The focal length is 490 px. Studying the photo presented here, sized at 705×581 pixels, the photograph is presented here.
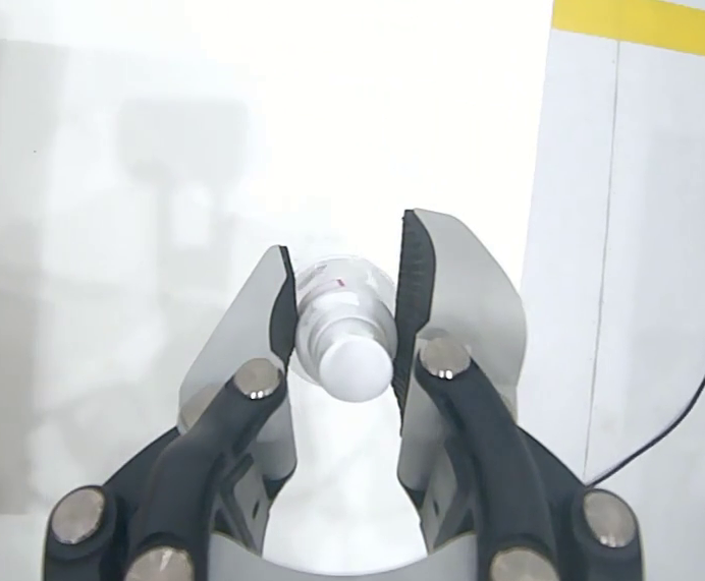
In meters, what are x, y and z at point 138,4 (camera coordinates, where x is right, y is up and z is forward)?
(-0.105, 0.135, 0.222)

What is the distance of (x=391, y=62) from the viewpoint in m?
0.244

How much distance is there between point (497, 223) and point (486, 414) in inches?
7.98

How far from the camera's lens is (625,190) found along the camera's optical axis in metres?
0.911

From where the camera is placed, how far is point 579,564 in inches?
2.58

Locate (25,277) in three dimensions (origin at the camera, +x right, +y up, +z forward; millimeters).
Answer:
(-155, 4, 235)

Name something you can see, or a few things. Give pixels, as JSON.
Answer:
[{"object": "small clear bottle", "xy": [344, 343]}]

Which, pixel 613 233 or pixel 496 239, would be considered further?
pixel 613 233

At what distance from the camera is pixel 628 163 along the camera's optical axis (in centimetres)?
90.6

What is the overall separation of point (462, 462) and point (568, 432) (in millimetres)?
994

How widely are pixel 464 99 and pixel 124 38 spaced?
0.173 meters

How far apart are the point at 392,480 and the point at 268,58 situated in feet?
0.759

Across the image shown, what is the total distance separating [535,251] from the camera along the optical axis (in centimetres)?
89.6

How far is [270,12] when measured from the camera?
9.13 inches

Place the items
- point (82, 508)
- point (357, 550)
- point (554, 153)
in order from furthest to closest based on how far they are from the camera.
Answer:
point (554, 153) > point (357, 550) > point (82, 508)

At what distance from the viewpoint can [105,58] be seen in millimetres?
224

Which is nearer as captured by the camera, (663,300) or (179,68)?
(179,68)

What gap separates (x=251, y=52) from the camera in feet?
0.767
